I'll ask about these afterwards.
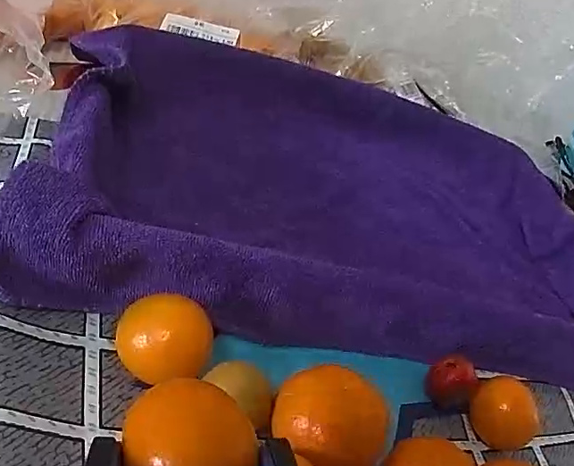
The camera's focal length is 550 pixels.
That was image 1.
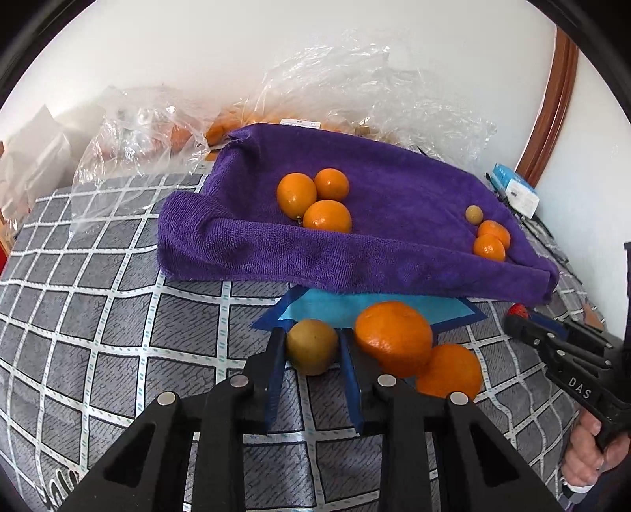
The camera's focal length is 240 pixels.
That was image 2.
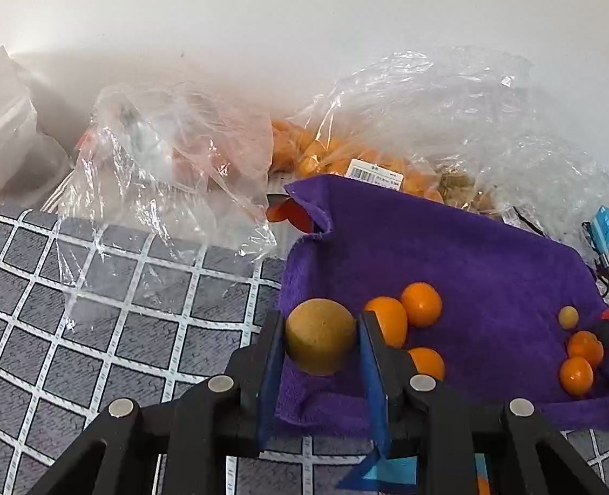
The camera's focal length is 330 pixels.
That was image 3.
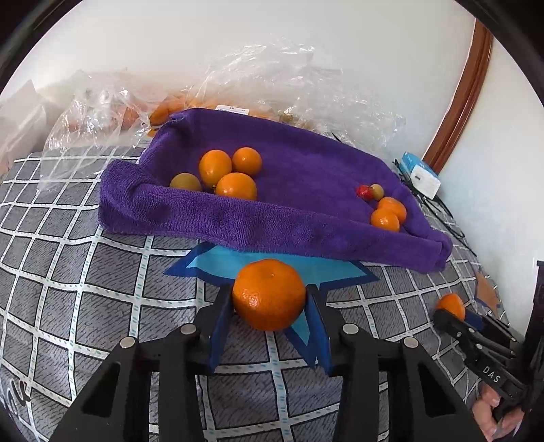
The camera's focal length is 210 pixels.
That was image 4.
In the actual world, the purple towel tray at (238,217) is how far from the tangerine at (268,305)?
65 millimetres
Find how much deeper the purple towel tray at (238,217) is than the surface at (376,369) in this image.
86 millimetres
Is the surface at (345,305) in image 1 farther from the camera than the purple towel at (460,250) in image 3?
Nope
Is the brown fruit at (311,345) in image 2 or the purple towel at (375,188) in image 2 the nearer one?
The brown fruit
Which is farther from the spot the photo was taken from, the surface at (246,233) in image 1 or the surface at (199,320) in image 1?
The surface at (246,233) in image 1
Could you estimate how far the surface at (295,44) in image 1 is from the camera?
435 millimetres
